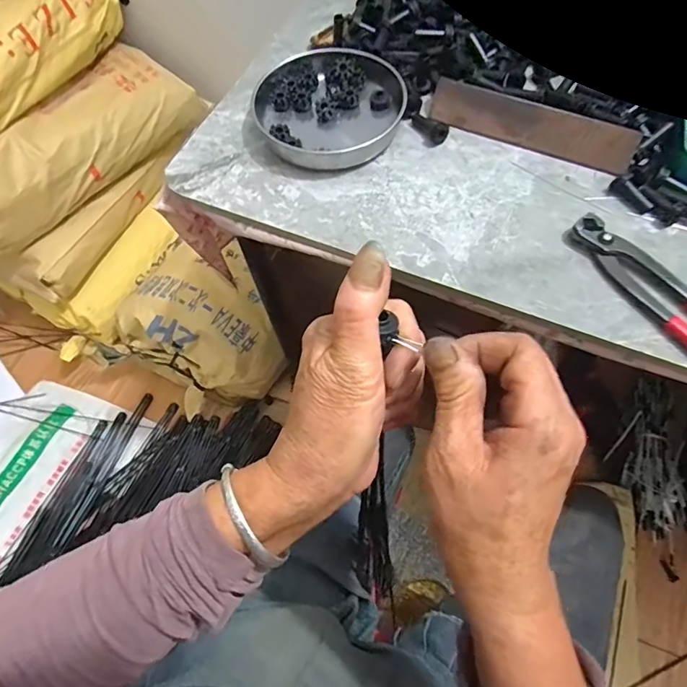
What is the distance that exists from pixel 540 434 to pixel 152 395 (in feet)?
3.787

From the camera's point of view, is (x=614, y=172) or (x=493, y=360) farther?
(x=614, y=172)

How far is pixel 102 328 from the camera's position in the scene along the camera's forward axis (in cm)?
116.5

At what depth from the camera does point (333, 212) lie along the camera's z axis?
1.350ft

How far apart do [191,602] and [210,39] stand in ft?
6.051

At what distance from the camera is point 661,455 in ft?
3.312

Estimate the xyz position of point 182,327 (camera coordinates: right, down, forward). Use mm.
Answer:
(-341, -34, 992)

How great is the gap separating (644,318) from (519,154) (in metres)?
0.185

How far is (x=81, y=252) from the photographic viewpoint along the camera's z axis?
3.440ft

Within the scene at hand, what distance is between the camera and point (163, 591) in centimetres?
22.9

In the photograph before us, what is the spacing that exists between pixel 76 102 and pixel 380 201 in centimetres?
93.0

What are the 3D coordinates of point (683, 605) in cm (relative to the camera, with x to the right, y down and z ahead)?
(67.6, 52.1, 92.8)

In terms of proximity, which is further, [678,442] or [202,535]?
[678,442]

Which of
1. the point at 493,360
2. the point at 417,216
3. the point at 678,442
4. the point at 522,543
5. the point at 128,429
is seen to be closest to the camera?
the point at 522,543

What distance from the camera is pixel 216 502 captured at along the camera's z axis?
234 mm

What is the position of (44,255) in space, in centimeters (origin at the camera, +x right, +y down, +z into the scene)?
(-64.7, -19.1, 101.0)

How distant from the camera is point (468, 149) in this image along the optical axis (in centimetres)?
43.5

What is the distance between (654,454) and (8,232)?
4.685 ft

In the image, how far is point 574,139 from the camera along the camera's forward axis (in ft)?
1.362

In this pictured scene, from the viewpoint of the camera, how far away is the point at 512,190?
0.412 metres

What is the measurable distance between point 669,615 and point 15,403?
1.558m

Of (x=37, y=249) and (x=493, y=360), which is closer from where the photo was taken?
(x=493, y=360)

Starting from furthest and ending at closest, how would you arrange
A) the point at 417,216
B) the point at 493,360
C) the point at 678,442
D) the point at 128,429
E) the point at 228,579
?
1. the point at 128,429
2. the point at 678,442
3. the point at 417,216
4. the point at 228,579
5. the point at 493,360
